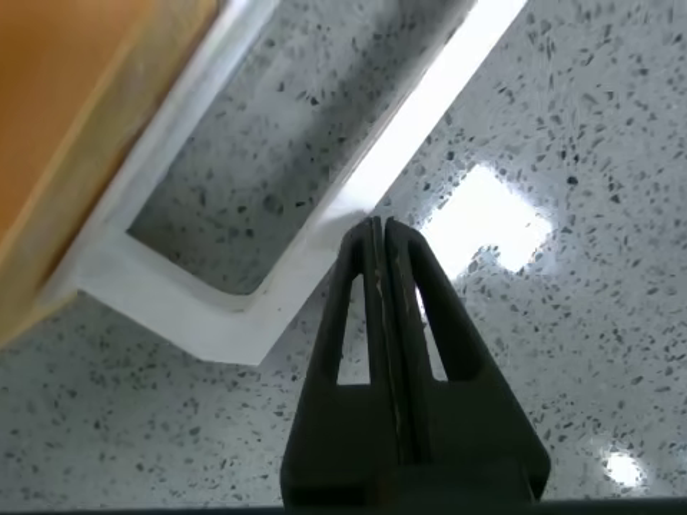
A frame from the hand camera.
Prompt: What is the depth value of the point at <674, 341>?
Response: 18.8cm

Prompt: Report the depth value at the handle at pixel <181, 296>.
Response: 15.2cm

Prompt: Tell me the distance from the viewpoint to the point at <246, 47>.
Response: 15.0cm

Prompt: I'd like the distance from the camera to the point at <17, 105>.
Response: 13.6cm

